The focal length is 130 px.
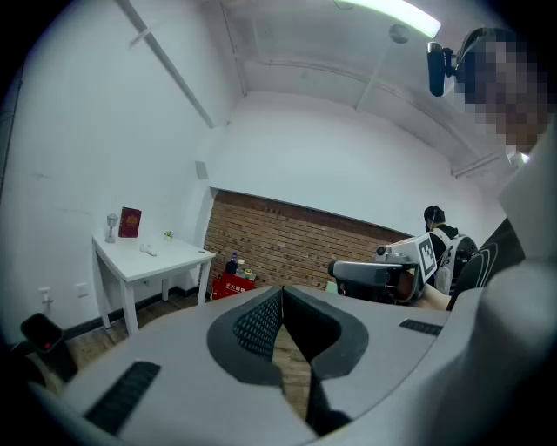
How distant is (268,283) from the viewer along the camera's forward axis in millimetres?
1451

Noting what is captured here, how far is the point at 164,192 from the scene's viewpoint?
39.09 inches

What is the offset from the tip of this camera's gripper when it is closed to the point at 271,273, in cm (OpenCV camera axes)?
(-10.5, 54.1, 135.0)

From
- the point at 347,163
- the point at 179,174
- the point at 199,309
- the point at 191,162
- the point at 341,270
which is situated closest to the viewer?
the point at 199,309

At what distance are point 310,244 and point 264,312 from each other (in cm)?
144.4

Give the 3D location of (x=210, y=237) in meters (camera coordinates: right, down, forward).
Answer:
(-0.878, 0.198, 1.548)

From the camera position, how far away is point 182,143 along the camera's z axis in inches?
39.80

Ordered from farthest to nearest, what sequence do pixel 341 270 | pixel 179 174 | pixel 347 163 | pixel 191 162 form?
pixel 347 163 → pixel 191 162 → pixel 179 174 → pixel 341 270

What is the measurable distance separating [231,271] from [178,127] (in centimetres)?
153.2

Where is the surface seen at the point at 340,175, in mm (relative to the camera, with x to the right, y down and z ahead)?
(683, -517, 1346)

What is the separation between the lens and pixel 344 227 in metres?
1.441

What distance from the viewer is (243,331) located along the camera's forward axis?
0.056 meters

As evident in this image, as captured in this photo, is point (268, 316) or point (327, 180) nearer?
point (268, 316)

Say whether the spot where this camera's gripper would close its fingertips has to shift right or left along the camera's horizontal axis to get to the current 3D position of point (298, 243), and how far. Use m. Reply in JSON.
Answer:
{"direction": "right", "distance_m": 0.213}

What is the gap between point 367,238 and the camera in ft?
4.618

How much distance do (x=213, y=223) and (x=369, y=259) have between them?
1980mm

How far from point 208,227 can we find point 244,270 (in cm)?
72.1

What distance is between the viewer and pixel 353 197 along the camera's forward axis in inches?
52.03

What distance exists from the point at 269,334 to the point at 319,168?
1525 millimetres

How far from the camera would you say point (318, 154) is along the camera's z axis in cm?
137.9

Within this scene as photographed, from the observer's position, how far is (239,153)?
1444 millimetres

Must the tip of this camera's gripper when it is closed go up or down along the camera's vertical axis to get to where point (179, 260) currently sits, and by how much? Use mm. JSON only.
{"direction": "down", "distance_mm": 200}

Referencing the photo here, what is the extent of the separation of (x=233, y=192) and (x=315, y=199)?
94.1 cm

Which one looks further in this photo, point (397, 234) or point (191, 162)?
point (397, 234)

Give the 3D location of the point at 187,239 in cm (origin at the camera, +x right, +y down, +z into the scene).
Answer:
(-106.3, 21.1, 133.5)

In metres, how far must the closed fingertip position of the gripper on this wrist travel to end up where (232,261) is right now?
1.410
